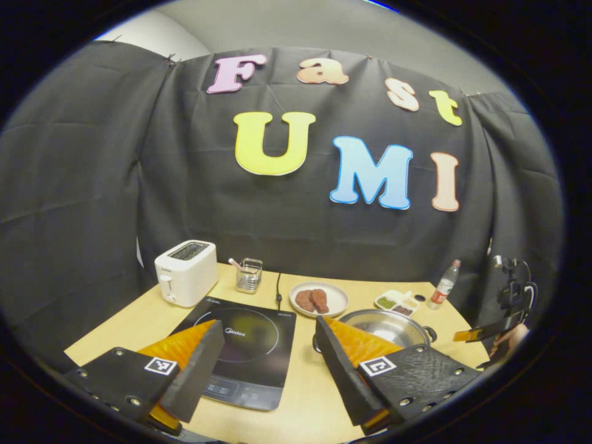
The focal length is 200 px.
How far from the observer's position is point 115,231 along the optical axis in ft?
2.020

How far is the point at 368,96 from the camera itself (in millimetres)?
714

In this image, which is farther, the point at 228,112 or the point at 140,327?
the point at 228,112

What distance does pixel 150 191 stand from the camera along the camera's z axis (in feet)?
2.685

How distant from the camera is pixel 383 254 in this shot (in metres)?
0.888

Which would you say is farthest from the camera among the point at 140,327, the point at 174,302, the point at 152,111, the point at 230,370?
the point at 152,111

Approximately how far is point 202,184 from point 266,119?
1.460 ft

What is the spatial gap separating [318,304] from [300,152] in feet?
2.199

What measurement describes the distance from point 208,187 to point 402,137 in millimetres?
961

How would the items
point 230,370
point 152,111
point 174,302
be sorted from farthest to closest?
point 152,111, point 174,302, point 230,370

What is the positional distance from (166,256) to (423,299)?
1.036 metres

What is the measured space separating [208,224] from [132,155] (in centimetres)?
58.5

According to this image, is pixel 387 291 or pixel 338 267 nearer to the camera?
pixel 387 291

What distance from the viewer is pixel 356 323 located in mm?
479

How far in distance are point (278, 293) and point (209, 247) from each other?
31.6 centimetres

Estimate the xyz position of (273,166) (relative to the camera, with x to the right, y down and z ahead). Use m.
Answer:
(-0.090, -0.267, 0.793)

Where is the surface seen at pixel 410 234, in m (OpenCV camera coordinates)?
(0.571, 0.064, 0.858)

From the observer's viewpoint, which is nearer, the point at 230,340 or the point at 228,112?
the point at 230,340

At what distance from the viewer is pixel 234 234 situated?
0.878 metres

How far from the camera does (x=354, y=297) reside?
28.08 inches

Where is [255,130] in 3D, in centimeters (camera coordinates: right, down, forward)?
(-16.3, -45.4, 75.8)

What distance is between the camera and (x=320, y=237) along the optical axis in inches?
34.33

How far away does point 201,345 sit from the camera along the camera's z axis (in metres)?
0.091
